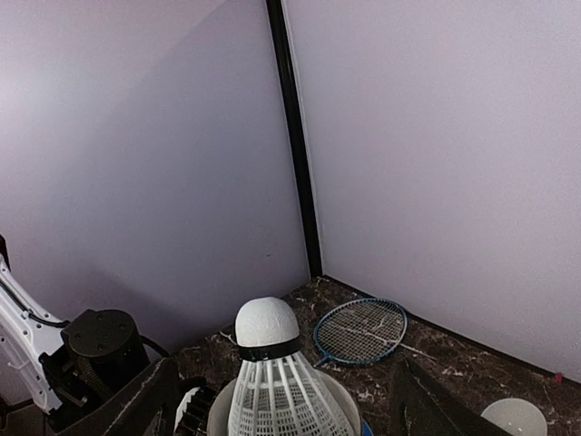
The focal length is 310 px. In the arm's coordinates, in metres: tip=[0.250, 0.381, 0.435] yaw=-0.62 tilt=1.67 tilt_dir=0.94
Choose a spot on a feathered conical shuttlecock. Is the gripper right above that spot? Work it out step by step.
Feathered conical shuttlecock: pixel (281, 399)
Where the gripper would land: (297, 434)
Gap right in the image ≈ -0.005 m
Gap up in the image ≈ 0.012 m
Image right, in the arm's axes = (cos(yaw), sin(yaw)) = (cos(-0.62), sin(-0.62)) = (0.814, -0.581)
Image up, in the arm's axes = (-sin(yaw), cos(yaw)) = (0.581, 0.814)
Move = gap right · image right + gap up · image up = -0.005 · (0.814, -0.581) + 0.012 · (0.581, 0.814) = (0.003, 0.013) m
Goal = tip + move = (0.250, 0.381) + (0.003, 0.013) = (0.253, 0.394) m
Distance to move = √(0.003² + 0.013²) = 0.013 m
Lined up (within 0.02 m)? 0.013 < 0.02, so yes
